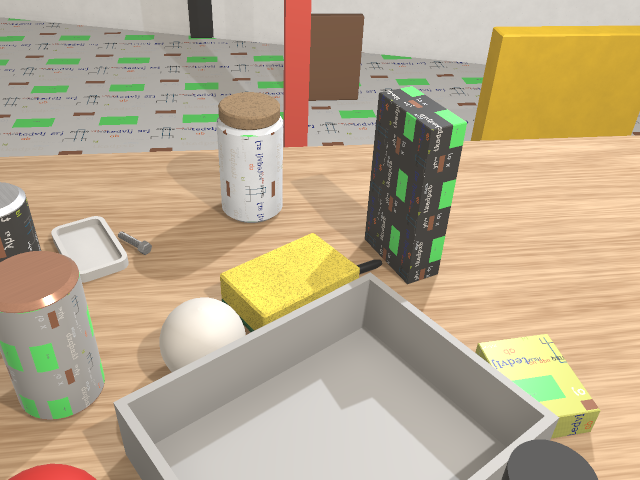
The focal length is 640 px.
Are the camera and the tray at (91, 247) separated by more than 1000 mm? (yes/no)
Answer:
no
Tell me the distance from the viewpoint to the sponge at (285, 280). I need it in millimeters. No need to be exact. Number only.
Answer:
586
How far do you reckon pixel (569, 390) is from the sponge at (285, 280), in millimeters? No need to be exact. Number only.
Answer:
258
